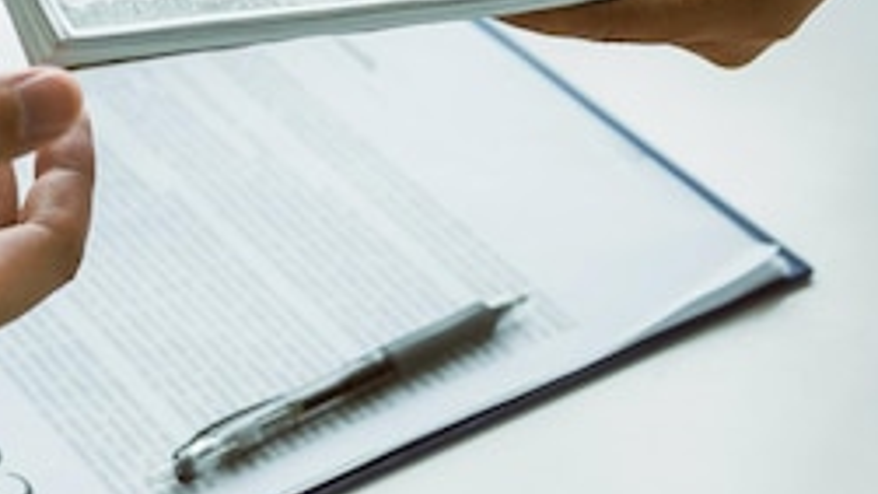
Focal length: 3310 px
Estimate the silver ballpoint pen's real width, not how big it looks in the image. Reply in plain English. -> Around 1.0 cm across.
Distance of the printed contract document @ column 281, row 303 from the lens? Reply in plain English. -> Maybe 100.7 cm.
